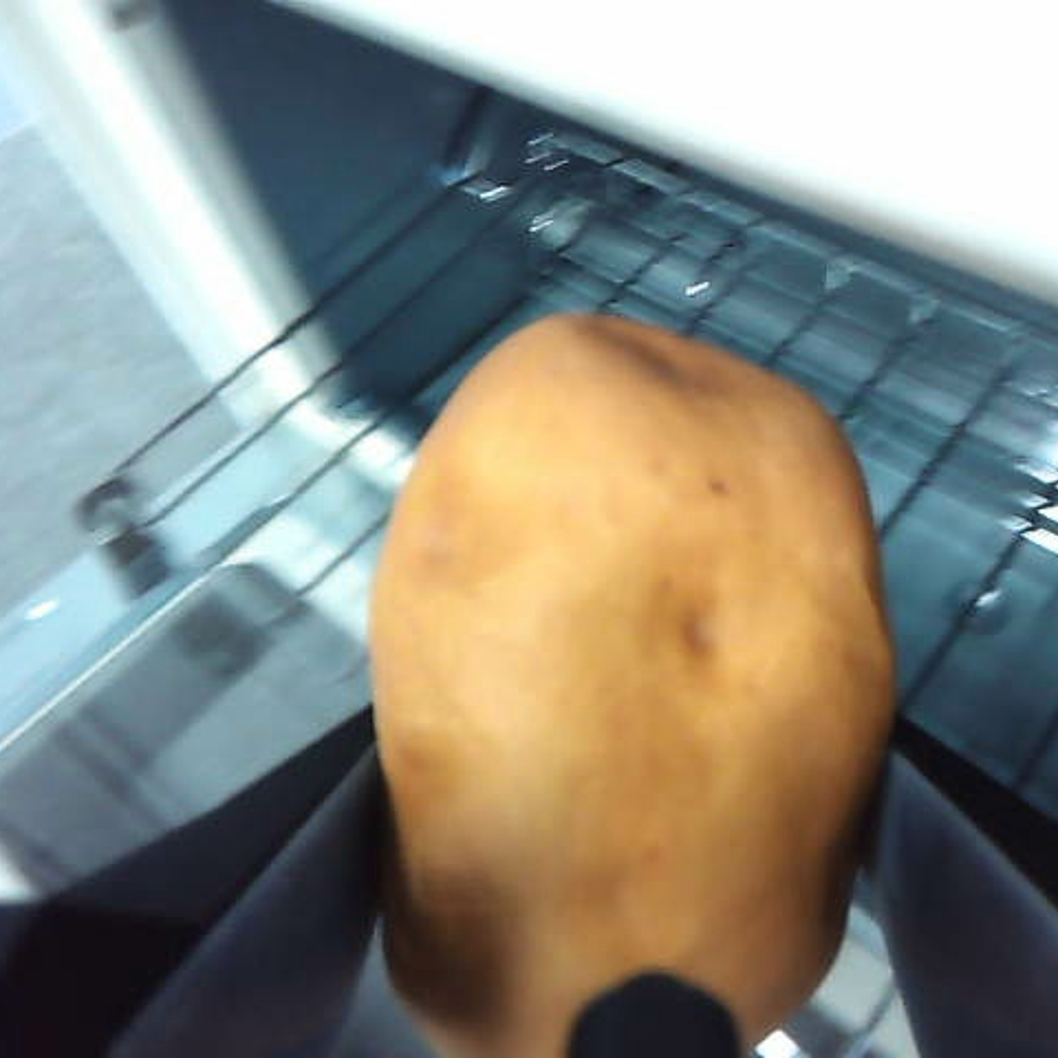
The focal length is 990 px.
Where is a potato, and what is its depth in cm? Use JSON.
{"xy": [638, 686], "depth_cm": 9.0}
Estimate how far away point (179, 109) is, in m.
0.210
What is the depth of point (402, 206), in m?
0.271
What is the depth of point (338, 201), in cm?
25.2
